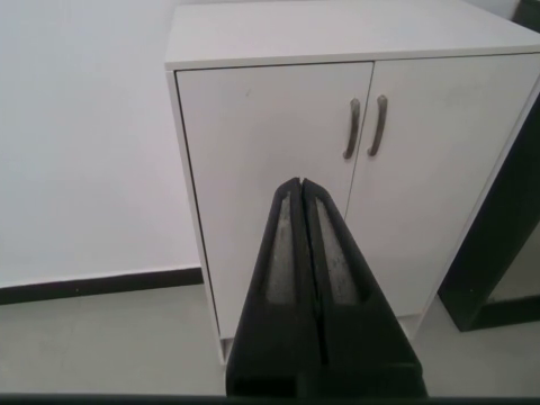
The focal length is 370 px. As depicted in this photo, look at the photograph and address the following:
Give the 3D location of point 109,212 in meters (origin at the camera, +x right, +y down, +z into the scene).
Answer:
(-0.407, 0.024, 0.932)

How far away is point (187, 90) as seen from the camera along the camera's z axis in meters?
0.452

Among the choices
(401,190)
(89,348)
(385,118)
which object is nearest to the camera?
(385,118)

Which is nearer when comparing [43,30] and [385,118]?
[385,118]

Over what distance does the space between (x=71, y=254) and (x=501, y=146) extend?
1.039m

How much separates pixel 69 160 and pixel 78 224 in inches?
7.81

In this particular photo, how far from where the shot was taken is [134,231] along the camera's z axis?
3.235ft

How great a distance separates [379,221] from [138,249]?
0.680m

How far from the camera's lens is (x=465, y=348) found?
3.370 ft

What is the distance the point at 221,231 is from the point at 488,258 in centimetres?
68.9

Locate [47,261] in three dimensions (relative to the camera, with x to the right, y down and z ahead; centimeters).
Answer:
(-61.5, 16.4, 101.2)

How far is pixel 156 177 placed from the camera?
0.885 m

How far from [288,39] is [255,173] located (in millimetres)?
189

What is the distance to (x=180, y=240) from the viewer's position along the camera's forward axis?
1036 millimetres

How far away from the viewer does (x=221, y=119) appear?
485 millimetres

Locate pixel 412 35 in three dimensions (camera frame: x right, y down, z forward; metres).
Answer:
(0.200, -0.235, 0.516)

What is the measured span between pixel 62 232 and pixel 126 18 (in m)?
0.574

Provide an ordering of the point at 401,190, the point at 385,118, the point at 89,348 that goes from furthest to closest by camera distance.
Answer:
1. the point at 89,348
2. the point at 401,190
3. the point at 385,118

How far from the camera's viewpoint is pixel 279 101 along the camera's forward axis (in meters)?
0.485

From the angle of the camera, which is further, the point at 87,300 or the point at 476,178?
the point at 87,300

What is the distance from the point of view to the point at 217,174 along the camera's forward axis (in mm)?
540

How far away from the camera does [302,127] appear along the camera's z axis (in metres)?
0.515

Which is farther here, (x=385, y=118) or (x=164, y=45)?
(x=164, y=45)
